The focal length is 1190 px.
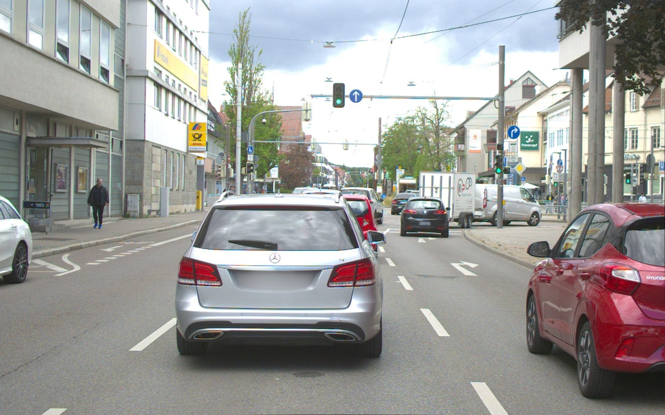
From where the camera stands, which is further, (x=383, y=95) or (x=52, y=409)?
(x=383, y=95)

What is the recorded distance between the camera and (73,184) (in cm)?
4236

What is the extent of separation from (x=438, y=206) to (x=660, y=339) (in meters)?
33.9

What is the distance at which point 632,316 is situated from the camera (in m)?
8.19

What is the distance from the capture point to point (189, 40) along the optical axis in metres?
65.0

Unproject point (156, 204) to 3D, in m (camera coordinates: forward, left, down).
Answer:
(54.37, 7.97, 0.05)

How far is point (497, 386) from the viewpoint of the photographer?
9.29 m

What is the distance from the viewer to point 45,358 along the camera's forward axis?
10494 mm

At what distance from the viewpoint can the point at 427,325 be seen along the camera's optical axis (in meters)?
13.5

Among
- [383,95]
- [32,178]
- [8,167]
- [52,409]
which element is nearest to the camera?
[52,409]

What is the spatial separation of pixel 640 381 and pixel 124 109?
39.6 meters

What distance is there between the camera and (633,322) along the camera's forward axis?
26.7 ft

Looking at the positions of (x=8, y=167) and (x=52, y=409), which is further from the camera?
(x=8, y=167)

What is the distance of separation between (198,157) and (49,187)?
2918 cm

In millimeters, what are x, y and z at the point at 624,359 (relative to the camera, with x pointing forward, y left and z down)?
(8131, -2016, 1067)

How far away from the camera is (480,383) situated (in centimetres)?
945

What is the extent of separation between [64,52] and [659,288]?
31160 mm

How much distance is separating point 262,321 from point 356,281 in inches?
32.3

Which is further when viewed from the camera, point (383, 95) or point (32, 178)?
point (383, 95)

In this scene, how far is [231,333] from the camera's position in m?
9.38

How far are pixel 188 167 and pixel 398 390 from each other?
56.5 m

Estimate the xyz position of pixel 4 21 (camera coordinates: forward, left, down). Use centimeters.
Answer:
(3062, 841, -467)

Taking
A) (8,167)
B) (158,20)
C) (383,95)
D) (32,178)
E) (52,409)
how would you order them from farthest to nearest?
(158,20) → (383,95) → (32,178) → (8,167) → (52,409)
